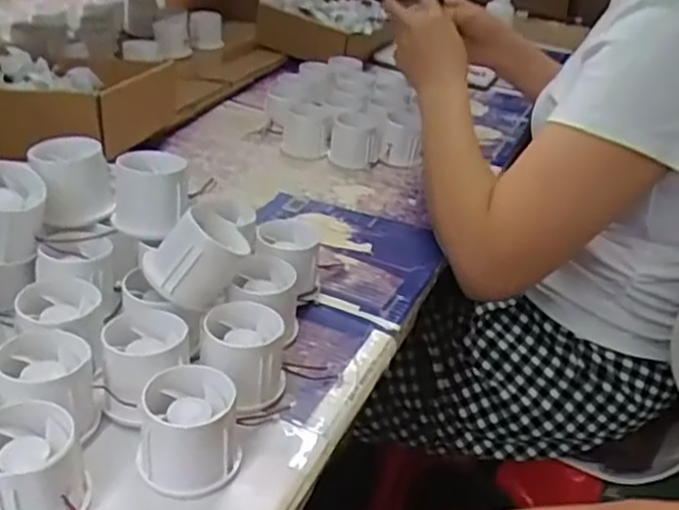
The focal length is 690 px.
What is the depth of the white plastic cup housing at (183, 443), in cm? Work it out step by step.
Edges: (189, 364), (189, 496)
Physical size ≈ 7.5 cm
Size in the image = 496 − 364 = 132 px
Distance = focal length × physical size ÷ size in the image = 690 × 7.5 ÷ 132 = 39.2 cm
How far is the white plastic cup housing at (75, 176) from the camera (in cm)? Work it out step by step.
Edges: (60, 137), (85, 226)
Physical size ≈ 7.0 cm
Size in the image = √((85 − 60)² + (226 − 137)²) = 92 px
Distance = focal length × physical size ÷ size in the image = 690 × 7.0 ÷ 92 = 52.5 cm
